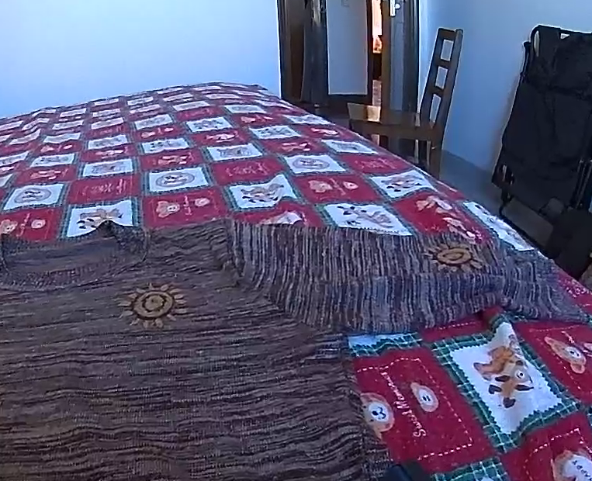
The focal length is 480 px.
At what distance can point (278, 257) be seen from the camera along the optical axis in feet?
1.327

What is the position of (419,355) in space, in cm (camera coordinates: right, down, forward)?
(8.8, 7.6, 31.7)

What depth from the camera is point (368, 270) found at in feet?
1.315

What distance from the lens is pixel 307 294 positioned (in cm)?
36.1

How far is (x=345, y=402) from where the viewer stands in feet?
0.877

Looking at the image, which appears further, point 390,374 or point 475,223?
point 475,223

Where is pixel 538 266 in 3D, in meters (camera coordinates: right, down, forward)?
(0.241, 0.015, 0.422)

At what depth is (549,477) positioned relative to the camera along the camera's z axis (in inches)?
8.90

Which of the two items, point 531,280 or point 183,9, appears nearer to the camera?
point 531,280

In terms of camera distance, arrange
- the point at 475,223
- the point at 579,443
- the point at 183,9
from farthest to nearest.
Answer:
1. the point at 183,9
2. the point at 475,223
3. the point at 579,443

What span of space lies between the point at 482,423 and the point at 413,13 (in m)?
2.694

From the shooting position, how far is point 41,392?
248 millimetres

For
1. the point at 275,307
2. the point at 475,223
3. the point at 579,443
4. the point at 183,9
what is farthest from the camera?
the point at 183,9

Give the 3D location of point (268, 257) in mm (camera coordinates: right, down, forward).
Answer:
(-24, 14, 402)

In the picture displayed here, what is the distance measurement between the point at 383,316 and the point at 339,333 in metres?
0.047

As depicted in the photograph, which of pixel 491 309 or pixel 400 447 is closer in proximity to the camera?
pixel 400 447

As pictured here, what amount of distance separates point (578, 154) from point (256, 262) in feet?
5.385

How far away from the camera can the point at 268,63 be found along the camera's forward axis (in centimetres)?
233.5

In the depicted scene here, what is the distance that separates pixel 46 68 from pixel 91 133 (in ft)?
4.610

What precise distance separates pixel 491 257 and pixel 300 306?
214 millimetres

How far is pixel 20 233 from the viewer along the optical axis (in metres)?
0.456

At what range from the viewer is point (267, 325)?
1.071ft

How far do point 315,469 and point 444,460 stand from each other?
0.255 ft
